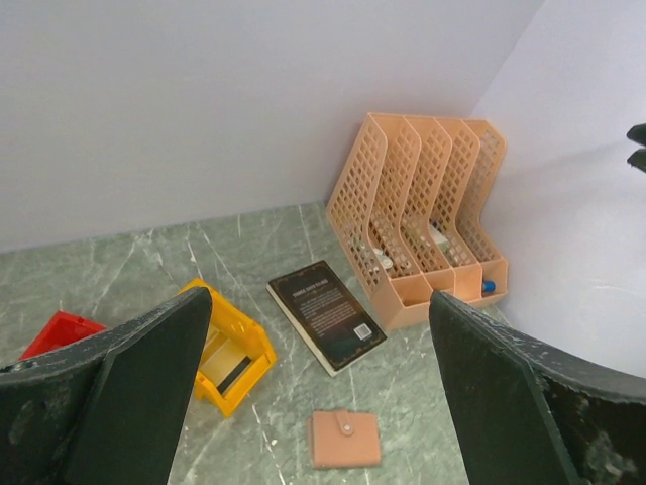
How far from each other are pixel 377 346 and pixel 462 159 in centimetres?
44.4

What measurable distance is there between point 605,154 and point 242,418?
0.77 meters

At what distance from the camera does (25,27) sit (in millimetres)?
438

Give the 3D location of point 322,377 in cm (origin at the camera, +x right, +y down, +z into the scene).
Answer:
(0.1, 22.6, 67.5)

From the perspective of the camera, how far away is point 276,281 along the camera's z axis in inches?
29.83

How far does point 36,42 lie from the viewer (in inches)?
17.84

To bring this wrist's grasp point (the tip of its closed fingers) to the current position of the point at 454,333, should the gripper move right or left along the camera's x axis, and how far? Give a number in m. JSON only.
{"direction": "right", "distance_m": 0.040}

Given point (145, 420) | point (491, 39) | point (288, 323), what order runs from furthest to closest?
1. point (491, 39)
2. point (288, 323)
3. point (145, 420)

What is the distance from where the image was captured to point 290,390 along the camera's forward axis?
0.65 metres

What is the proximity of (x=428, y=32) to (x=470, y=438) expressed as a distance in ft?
2.44

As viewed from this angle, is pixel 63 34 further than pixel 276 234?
No

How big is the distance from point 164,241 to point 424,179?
55.3 cm

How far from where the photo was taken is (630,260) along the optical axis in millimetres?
698

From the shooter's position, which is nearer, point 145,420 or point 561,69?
point 145,420

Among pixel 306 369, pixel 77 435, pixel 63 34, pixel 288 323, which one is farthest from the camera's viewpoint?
pixel 288 323

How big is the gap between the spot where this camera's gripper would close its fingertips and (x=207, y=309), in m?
0.04

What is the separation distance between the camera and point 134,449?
0.09m

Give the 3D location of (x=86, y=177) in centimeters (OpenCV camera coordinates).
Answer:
(-37.1, -10.7, 61.8)

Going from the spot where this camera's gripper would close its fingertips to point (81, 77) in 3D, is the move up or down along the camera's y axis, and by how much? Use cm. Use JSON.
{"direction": "up", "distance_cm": 23.5}

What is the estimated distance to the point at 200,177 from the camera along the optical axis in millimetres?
730

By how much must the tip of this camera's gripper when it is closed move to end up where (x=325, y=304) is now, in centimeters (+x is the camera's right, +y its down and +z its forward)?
(0.6, 9.5, 60.9)

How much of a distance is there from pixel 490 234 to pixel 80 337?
0.85 metres

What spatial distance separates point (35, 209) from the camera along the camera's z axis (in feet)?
2.03

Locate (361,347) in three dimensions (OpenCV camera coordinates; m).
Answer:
(0.073, 0.186, 0.720)

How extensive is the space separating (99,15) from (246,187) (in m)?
0.39

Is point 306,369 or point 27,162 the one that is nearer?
point 27,162

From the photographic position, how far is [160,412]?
105mm
